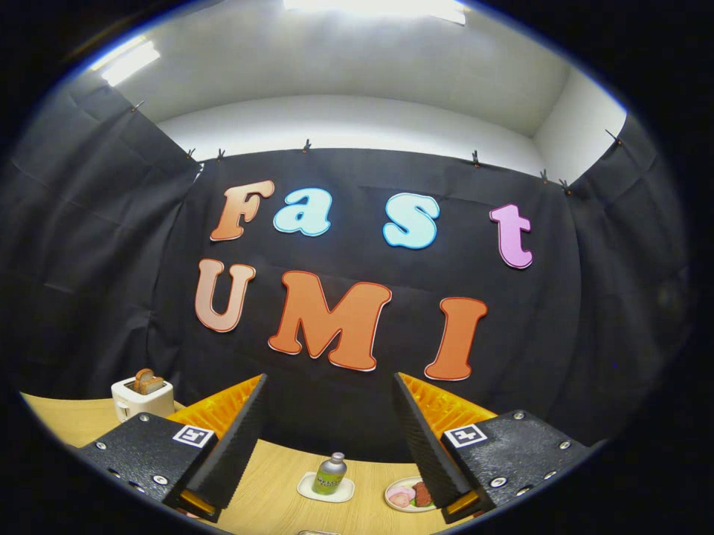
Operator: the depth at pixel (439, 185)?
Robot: The distance between the lens and pixel (439, 185) is 82.1 cm.
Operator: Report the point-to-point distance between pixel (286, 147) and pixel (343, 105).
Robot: The actual distance between pixel (286, 147) and pixel (343, 105) is close to 79.2 cm.
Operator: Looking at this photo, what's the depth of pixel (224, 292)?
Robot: The estimated depth of pixel (224, 292) from the camera is 80.8 cm.
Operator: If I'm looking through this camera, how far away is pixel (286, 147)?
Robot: From the look of it, pixel (286, 147) is 114.3 cm from the camera.
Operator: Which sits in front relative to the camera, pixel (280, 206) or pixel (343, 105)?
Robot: Of pixel (280, 206) and pixel (343, 105), the camera is closer to pixel (280, 206).
